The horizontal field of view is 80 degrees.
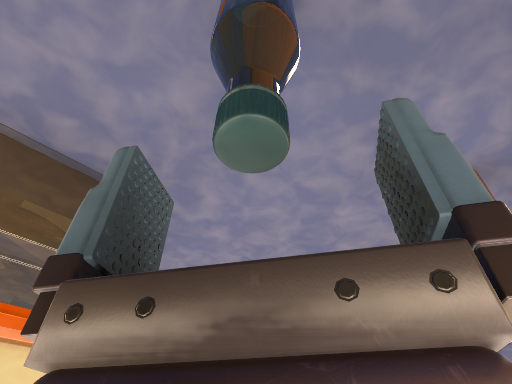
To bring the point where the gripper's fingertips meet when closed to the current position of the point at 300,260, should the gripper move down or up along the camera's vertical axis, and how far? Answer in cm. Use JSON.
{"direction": "down", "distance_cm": 2.9}

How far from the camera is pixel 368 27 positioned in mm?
264

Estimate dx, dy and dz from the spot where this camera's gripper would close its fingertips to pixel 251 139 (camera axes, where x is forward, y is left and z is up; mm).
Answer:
(-12, 4, 7)

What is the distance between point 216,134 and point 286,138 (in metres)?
0.03

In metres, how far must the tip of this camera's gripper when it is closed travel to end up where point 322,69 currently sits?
0.20

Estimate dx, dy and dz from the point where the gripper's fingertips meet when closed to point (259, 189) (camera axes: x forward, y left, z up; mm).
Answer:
(292, -3, -10)

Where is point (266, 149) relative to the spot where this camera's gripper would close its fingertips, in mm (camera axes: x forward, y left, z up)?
(-9, -2, 3)

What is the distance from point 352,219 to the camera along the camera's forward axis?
47.0 cm

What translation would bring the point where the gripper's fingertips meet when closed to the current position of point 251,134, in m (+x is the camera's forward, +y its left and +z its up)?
(-0.014, 0.004, 0.008)

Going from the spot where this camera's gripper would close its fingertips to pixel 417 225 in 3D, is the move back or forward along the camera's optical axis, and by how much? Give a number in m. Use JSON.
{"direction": "back", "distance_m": 0.040}

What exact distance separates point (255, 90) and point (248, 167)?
31mm

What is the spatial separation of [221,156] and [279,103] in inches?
1.25

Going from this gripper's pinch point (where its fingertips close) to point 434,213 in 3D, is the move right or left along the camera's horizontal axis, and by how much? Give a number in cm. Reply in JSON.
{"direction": "right", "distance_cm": 4.3}

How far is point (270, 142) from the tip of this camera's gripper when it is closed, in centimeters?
1.3

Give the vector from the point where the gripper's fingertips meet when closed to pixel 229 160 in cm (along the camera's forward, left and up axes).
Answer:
(-0.4, 1.3, -0.1)

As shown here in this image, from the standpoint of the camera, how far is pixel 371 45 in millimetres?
276

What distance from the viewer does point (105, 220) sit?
99 millimetres

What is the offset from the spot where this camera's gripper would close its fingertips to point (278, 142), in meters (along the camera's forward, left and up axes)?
(-0.012, -0.006, 0.005)

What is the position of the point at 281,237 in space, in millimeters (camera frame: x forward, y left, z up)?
(511, -43, -76)

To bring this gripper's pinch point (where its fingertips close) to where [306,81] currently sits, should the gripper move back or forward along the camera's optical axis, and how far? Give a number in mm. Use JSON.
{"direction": "forward", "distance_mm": 172}
